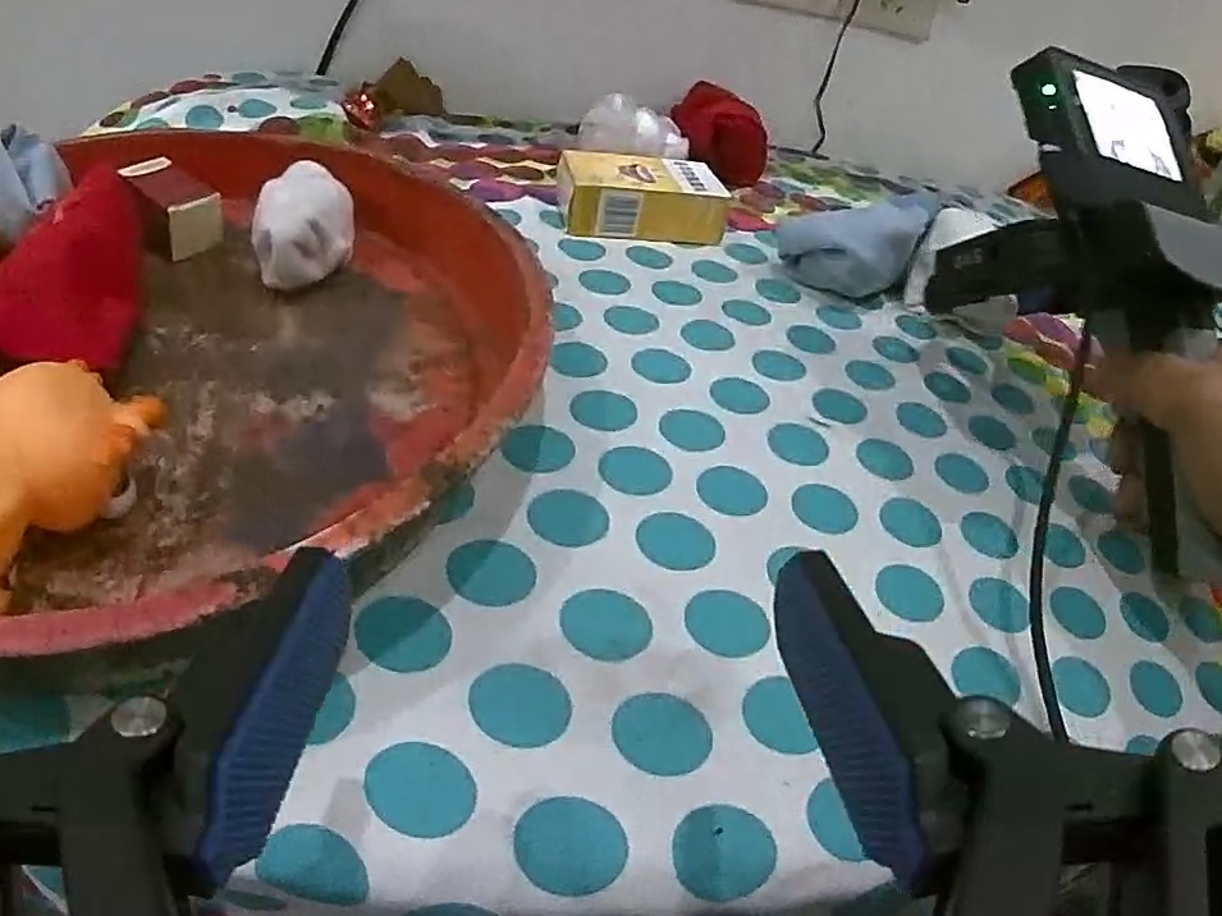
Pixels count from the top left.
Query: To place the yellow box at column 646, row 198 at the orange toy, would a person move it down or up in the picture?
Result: Down.
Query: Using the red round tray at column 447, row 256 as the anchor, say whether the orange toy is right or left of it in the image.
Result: Left.
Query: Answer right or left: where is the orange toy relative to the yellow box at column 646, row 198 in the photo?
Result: Left.
